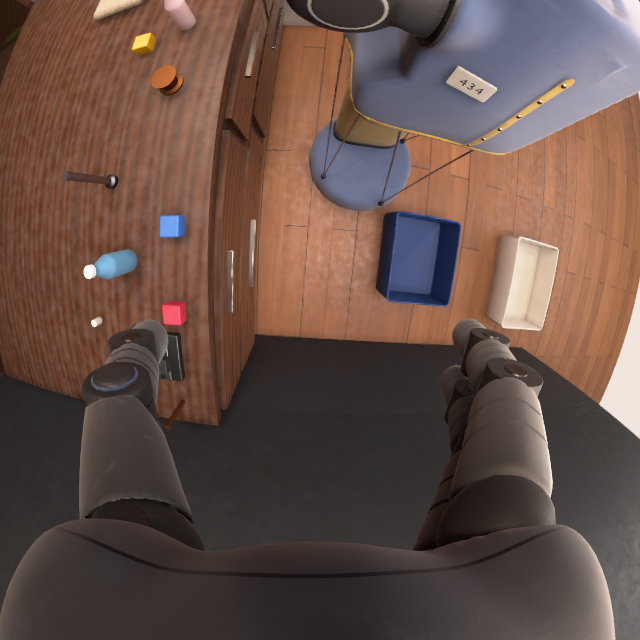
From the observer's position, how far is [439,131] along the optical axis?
428 millimetres

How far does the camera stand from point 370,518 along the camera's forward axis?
62.6 centimetres

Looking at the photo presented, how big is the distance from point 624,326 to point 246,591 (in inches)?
156.28

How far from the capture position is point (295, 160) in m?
1.46

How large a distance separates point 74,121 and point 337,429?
1.47 m

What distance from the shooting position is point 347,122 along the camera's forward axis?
3.294 feet

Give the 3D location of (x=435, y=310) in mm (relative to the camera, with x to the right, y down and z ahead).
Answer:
(757, -62, 1789)

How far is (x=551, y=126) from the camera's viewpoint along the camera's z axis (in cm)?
30.8

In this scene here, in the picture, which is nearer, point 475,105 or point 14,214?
point 475,105

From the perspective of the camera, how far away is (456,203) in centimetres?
156.9

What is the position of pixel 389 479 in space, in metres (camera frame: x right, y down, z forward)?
(0.210, 0.482, 0.764)

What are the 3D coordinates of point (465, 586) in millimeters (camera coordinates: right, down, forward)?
(17, 32, 21)

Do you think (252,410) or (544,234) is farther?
(544,234)

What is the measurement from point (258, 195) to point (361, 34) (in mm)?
1118

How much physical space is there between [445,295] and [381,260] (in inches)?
16.56

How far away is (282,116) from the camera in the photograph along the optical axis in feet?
4.49

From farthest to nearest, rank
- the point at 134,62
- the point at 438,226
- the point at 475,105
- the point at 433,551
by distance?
the point at 438,226 → the point at 134,62 → the point at 475,105 → the point at 433,551

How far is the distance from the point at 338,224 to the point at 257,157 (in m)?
0.61

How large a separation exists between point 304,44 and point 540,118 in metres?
1.71

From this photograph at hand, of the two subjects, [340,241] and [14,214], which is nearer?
[14,214]

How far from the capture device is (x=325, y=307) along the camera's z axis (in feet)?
5.74

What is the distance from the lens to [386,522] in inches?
24.09

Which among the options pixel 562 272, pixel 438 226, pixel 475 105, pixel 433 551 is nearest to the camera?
pixel 433 551
